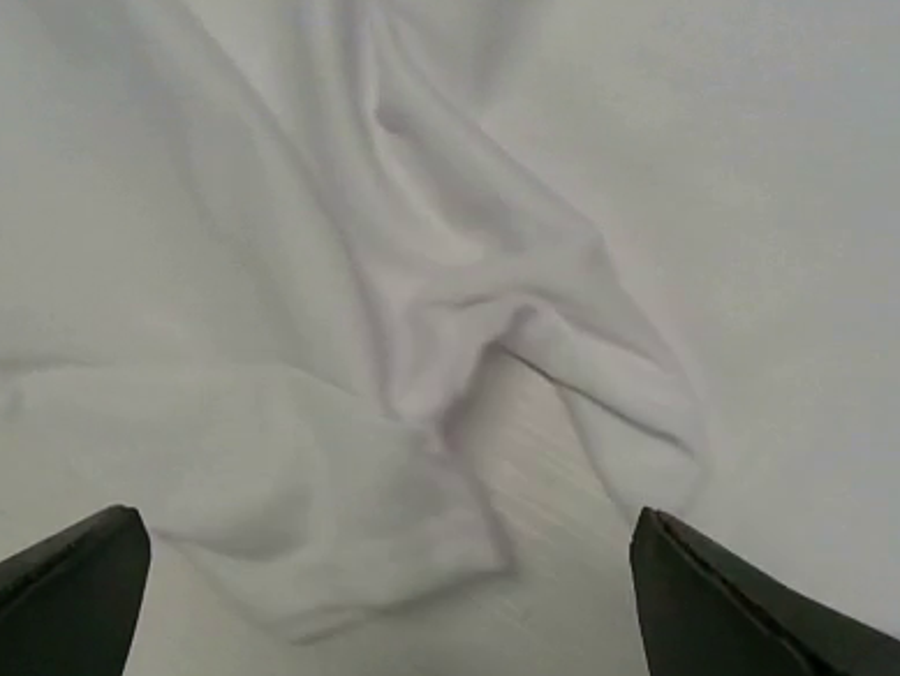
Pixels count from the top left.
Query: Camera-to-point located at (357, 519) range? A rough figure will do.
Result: 0.27 meters
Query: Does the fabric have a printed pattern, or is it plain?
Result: Plain, with folds and wrinkles
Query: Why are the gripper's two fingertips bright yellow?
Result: They aren't yellow; both fingertips are dark, close to black.
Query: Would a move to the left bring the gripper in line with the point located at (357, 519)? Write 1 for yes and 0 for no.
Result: 1
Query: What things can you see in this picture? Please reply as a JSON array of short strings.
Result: ["crumpled white cloth", "pale surface", "left dark gripper finger", "right dark gripper finger"]
